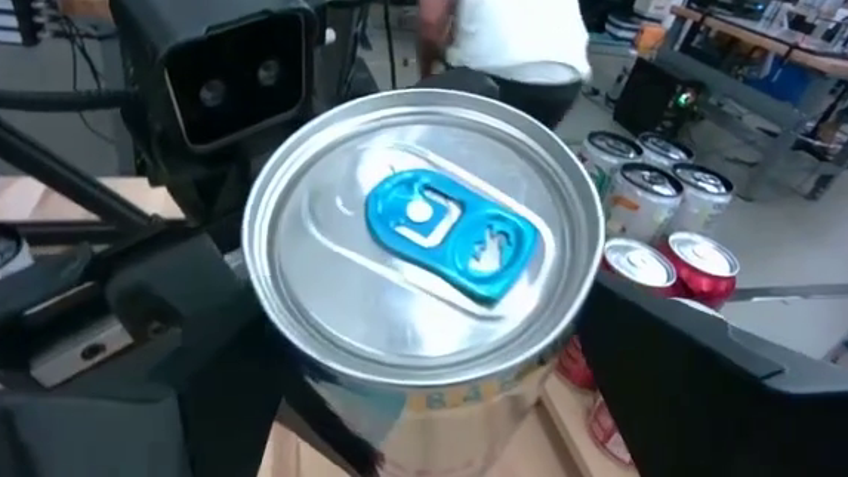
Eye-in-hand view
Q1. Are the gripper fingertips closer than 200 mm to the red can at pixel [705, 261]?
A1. No.

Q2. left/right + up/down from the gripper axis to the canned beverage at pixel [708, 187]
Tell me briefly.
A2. It's 260 mm right and 77 mm down.

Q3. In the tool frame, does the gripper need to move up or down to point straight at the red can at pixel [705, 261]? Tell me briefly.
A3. You'd move down.

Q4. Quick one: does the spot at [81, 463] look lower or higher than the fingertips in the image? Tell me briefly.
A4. The spot at [81, 463] is lower in the image.

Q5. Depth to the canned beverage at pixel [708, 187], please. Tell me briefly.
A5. Approximately 421 mm.

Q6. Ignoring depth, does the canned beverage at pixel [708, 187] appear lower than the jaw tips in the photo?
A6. No.

